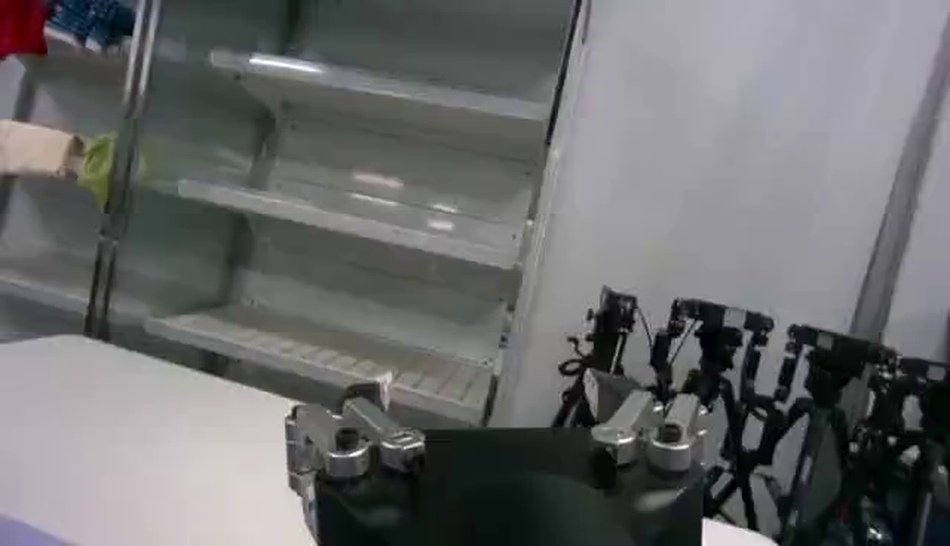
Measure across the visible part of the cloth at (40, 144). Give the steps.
Physical size ≈ 13.1 cm
Endpoints: (40, 174), (41, 126)
Size in pixels = √((41 - 40)² + (174 - 126)²) = 48 px
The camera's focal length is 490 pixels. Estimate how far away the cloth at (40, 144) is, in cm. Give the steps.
Distance from the camera = focal length · physical size / size in pixels = 490 · 13.1 / 48 = 133.7 cm
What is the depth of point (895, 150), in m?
1.51
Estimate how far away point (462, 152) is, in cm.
151.8
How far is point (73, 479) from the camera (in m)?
0.49
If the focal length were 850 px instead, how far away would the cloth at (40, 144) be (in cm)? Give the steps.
Distance from the camera = focal length · physical size / size in pixels = 850 · 13.1 / 48 = 232.0 cm
